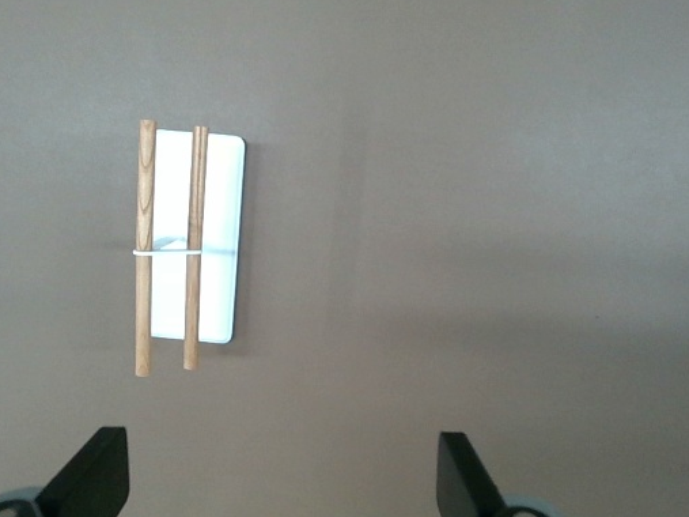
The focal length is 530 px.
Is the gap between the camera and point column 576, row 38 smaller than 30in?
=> yes
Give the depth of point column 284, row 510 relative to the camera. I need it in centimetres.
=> around 65.1cm
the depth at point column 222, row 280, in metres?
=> around 0.604m
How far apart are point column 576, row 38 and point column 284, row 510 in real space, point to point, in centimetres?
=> around 64.8cm
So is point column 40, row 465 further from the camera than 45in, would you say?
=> no
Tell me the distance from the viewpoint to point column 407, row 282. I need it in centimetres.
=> around 61.6cm
